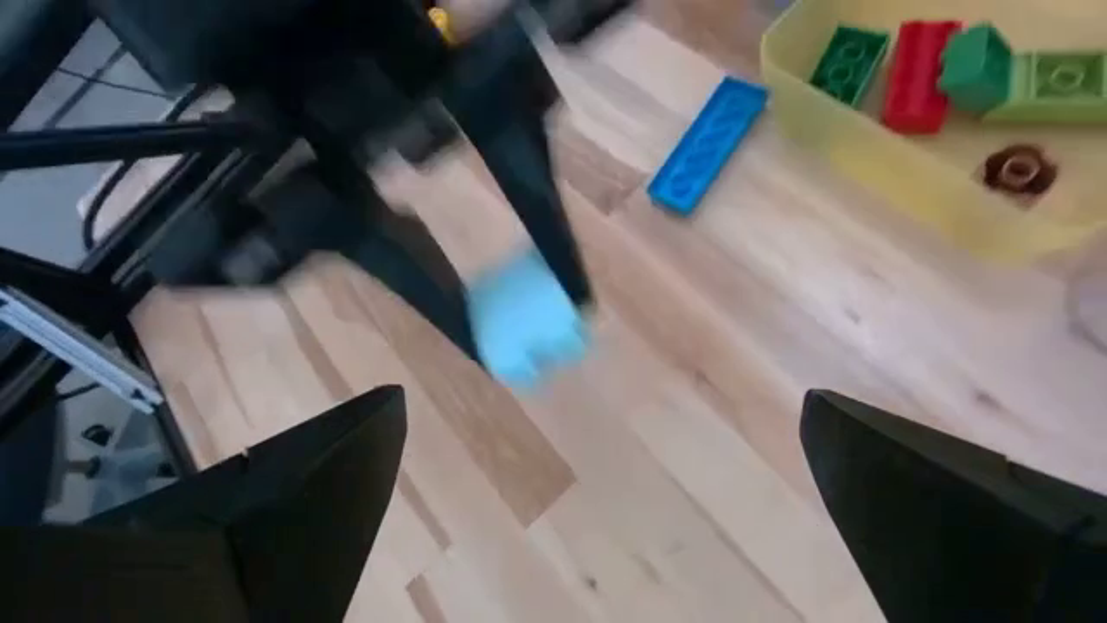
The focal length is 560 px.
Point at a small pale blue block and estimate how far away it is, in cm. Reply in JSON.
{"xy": [524, 317], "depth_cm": 17.4}
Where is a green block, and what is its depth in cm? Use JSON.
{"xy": [851, 59], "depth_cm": 33.9}
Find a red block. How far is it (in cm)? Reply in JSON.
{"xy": [917, 104], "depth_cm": 31.9}
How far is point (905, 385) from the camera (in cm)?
30.2
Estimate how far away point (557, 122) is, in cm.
42.8
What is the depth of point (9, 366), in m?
0.527
